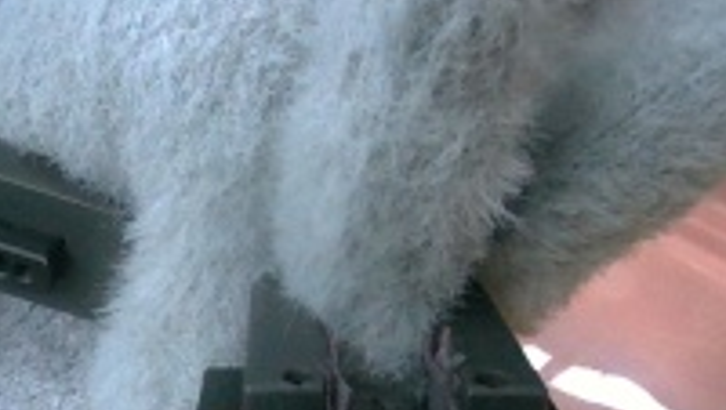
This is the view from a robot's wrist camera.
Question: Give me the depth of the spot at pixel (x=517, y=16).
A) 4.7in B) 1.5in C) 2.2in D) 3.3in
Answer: D

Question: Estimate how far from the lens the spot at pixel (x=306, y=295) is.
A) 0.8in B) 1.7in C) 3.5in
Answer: C

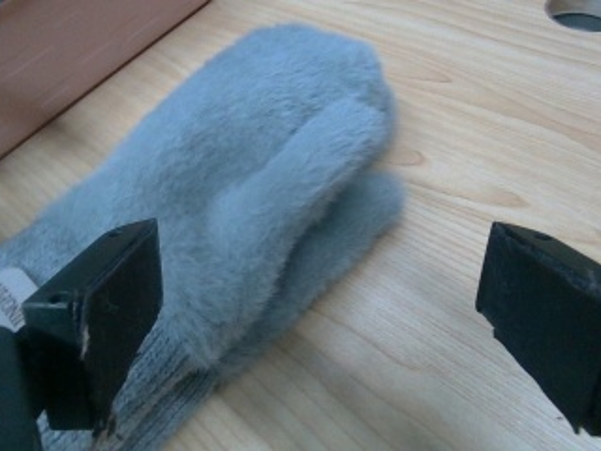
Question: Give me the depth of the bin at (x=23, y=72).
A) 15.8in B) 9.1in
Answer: B

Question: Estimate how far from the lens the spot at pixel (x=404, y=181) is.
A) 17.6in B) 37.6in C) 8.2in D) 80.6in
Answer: C

